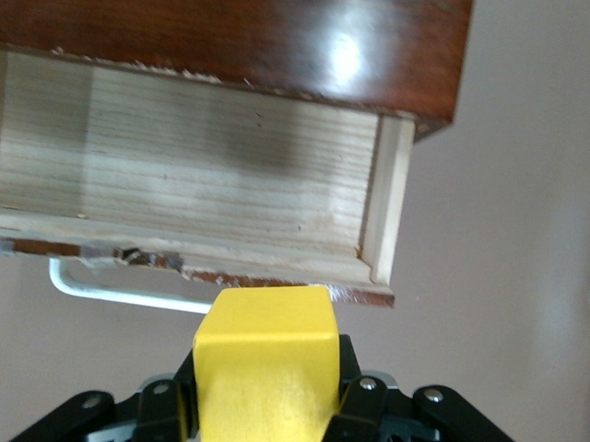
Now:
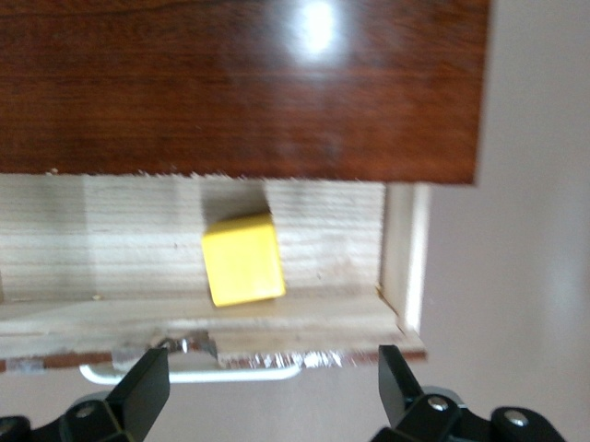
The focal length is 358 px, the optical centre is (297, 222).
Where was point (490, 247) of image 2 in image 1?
[483, 250]
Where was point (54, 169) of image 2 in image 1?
[60, 49]
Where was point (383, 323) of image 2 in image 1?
[355, 273]
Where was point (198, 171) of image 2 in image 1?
[190, 69]
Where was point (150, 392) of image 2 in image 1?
on the gripper
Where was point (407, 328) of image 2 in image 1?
[377, 277]
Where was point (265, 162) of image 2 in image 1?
[253, 70]
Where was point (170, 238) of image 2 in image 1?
[161, 169]
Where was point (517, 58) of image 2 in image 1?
[521, 70]
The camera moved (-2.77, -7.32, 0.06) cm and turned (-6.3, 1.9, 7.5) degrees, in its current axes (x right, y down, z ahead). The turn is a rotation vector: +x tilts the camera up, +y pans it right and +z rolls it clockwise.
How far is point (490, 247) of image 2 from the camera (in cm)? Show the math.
In image 1: (483, 250)
Lens distortion: small
Without the rotation = (483, 250) rotated by (6.3, -1.9, -7.5) degrees = (468, 187)
Disparity in y = 187 − 247 = -60 px
Pixels from centre = 187 − 222 = -35 px
Depth = (focal length × move down − pixels from centre × move ahead) / disparity = (358 × (-7.32) − (-35) × 0.06) / (-60) = (-2620.56 − (-2.1)) / (-60) = -2618.46 / (-60) = 43.6 cm
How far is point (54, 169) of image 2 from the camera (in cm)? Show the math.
In image 1: (60, 49)
Lens distortion: small
Without the rotation = (60, 49) rotated by (6.3, -1.9, -7.5) degrees = (3, 29)
Disparity in y = 29 − 169 = -140 px
Pixels from centre = 29 − 222 = -193 px
Depth = (focal length × move down − pixels from centre × move ahead) / disparity = (358 × (-7.32) − (-193) × 0.06) / (-140) = (-2620.56 − (-11.58)) / (-140) = -2608.98 / (-140) = 18.6 cm
